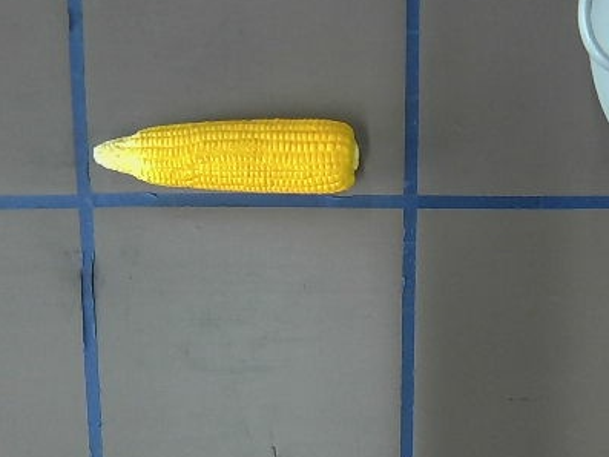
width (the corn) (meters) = 0.046
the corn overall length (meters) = 0.186
